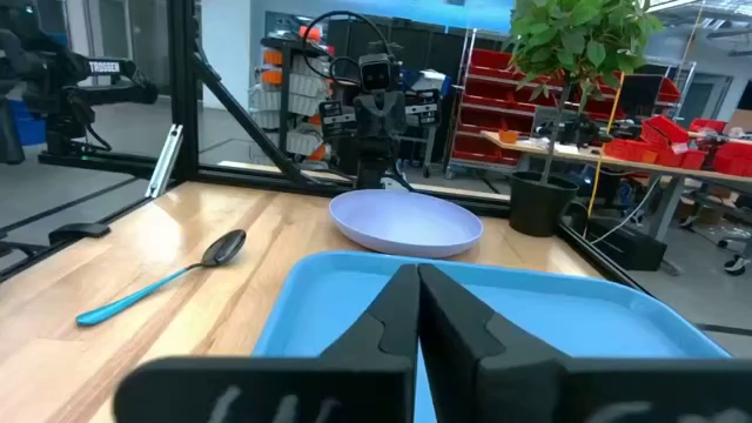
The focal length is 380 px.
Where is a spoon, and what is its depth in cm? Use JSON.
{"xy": [226, 247], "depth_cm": 44.7}
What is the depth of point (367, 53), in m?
0.572
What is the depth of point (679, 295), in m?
2.155
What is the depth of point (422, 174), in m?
3.608
